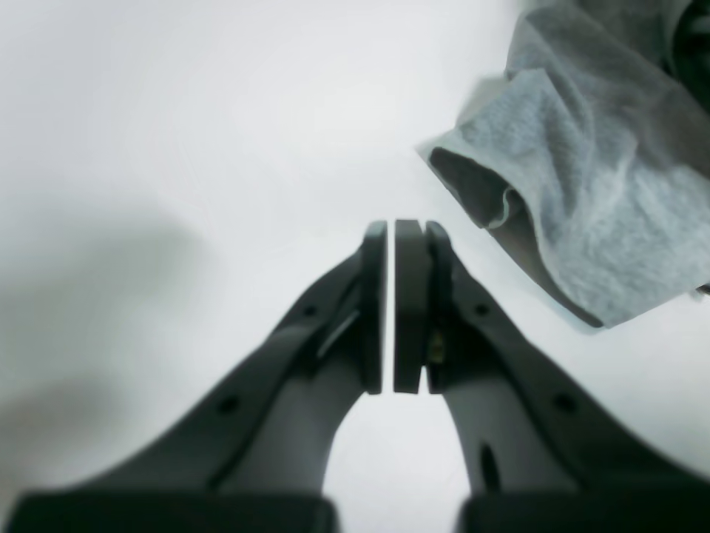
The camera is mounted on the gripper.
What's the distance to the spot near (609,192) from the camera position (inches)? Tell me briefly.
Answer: About 10.7 in.
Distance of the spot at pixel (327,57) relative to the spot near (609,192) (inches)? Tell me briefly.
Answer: Looks like 8.5 in.
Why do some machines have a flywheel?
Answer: A flywheel stores rotational energy and helps keep the machine's speed steady.
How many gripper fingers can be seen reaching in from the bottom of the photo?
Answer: Two fingers
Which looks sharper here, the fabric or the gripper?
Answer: The fabric looks sharper, while much of the gripper is blurry.
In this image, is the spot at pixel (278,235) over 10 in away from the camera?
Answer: no
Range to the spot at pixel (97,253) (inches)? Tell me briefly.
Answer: About 7.8 in.
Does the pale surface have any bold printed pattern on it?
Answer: No, it looks plain, with only soft shadowy patches on the left.
